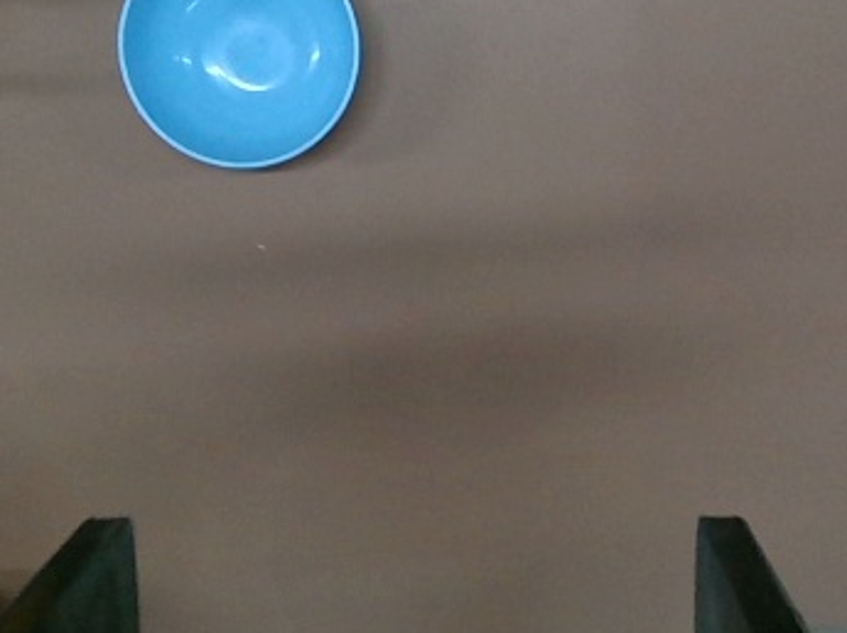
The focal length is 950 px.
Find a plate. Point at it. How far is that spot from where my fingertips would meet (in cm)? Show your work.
Where the fingertips would meet: pixel (419, 539), depth ≈ 16.4 cm
Plate: pixel (239, 45), depth ≈ 56.8 cm
Ahead = object depth − fingertip depth = 56.8 − 16.4 = 40.4 cm
Right of the fingertips ≈ -13.3 cm
Down from the fingertips ≈ -14.3 cm
Straight-line distance = √(ahead² + right² + down²) = √(40.4² + (-13.3)² + (-14.3)²) = 44.9 cm
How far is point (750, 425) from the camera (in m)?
0.62
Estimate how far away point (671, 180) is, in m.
0.60
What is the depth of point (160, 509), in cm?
62.1
